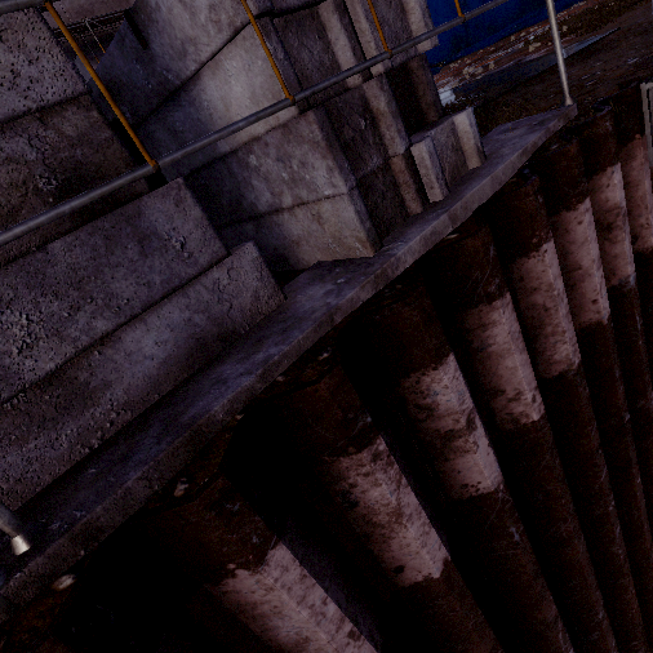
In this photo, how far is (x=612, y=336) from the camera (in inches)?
111

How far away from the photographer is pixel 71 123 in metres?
1.53

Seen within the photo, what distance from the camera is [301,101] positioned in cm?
180

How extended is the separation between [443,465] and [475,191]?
146cm

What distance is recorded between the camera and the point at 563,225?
7.89ft

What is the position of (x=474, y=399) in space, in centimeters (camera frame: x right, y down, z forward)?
(77, 37, 208)

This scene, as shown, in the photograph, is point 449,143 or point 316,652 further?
point 449,143

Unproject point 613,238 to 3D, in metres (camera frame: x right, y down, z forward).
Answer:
(2.04, -0.63, 2.76)

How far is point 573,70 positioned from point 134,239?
4741 mm

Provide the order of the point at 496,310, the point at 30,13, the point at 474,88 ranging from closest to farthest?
1. the point at 30,13
2. the point at 496,310
3. the point at 474,88

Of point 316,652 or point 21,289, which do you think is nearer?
point 21,289

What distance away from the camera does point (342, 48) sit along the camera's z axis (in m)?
1.96

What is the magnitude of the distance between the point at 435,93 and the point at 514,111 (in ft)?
4.56

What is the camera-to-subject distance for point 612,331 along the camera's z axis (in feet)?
9.19

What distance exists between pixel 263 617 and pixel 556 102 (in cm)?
405

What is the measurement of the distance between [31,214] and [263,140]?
104 cm

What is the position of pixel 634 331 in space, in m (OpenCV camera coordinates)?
(2.45, 0.03, 3.11)

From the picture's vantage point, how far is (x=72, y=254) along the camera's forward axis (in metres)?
1.56

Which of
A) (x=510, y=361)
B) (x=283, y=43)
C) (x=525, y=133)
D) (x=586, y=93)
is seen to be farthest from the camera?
(x=586, y=93)

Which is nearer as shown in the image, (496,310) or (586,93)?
(496,310)

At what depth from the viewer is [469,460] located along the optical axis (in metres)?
2.02

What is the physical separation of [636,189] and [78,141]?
3512 mm

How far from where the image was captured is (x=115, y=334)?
1.69 metres
